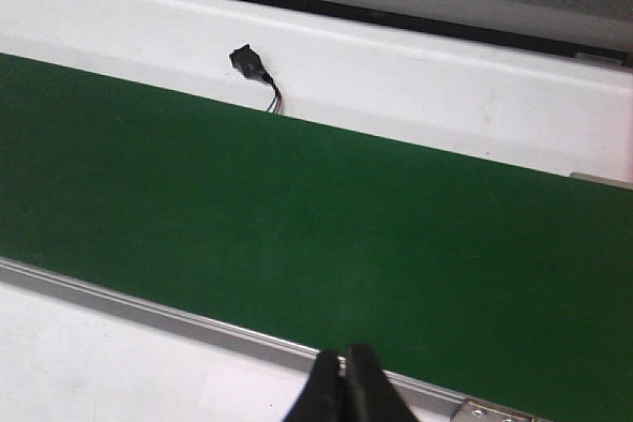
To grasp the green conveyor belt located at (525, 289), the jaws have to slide right.
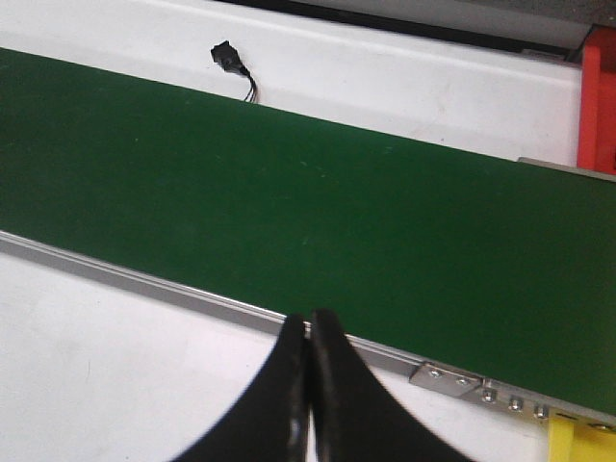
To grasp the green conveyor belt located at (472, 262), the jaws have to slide right.
